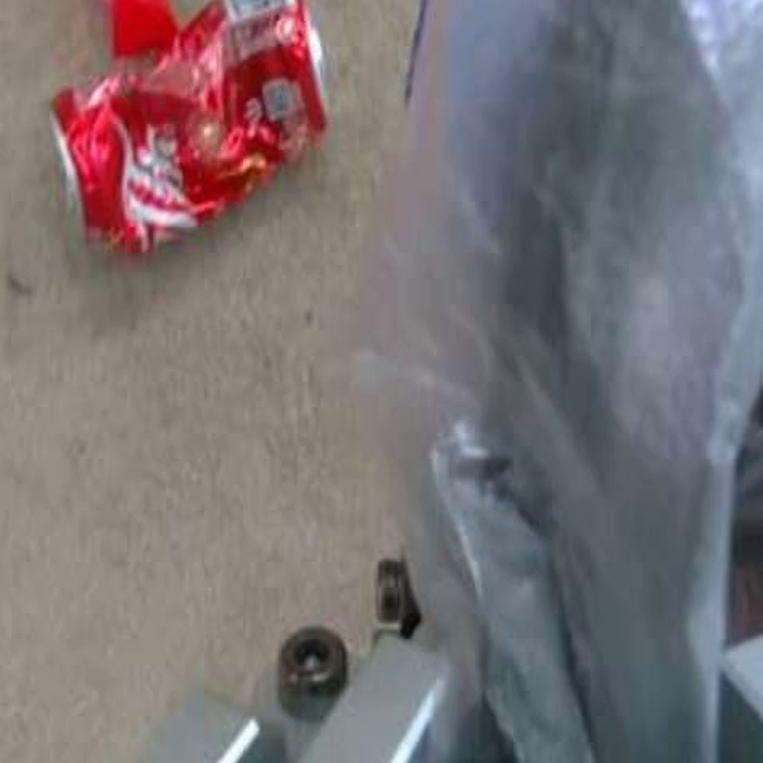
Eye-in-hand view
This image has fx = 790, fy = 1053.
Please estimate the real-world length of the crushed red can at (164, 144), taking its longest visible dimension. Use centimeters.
Somewhere around 12.8 cm.
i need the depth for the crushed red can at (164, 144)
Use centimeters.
Its depth is about 37.4 cm.
